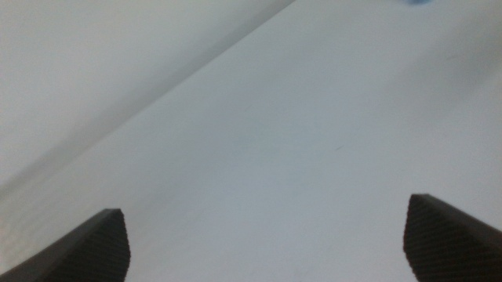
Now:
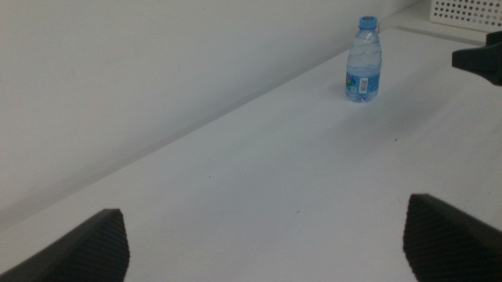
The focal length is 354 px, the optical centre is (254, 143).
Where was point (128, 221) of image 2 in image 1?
[174, 158]
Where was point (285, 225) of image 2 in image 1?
[327, 162]
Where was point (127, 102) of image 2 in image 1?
[154, 31]
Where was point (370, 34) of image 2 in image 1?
out of view
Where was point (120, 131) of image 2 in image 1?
[151, 61]
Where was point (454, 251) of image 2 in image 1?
on the gripper
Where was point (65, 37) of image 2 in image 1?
out of view
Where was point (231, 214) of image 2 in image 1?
[273, 150]
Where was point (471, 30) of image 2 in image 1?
out of view
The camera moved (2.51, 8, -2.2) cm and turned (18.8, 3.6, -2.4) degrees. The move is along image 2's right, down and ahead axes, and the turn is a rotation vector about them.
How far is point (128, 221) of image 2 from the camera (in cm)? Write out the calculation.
Same point in image 1: (174, 158)
Lens distortion: small
Without the rotation = (174, 158) rotated by (-18.8, -3.6, 2.4) degrees = (140, 278)
Shift in y = 278 − 221 = 57 px
Pixels from centre = 278 − 143 = 135 px
Depth = (focal length × move down − pixels from centre × move ahead) / shift = (354 × 8 − 135 × (-2.2)) / 57 = (2832 − (-297)) / 57 = 3129 / 57 = 54.9 cm
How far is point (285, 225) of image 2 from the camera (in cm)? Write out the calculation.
Same point in image 1: (327, 162)
Lens distortion: small
Without the rotation = (327, 162) rotated by (-18.8, -3.6, 2.4) degrees = (305, 287)
Shift in y = 287 − 225 = 62 px
Pixels from centre = 287 − 143 = 144 px
Depth = (focal length × move down − pixels from centre × move ahead) / shift = (354 × 8 − 144 × (-2.2)) / 62 = (2832 − (-316.8)) / 62 = 3148.8 / 62 = 50.8 cm
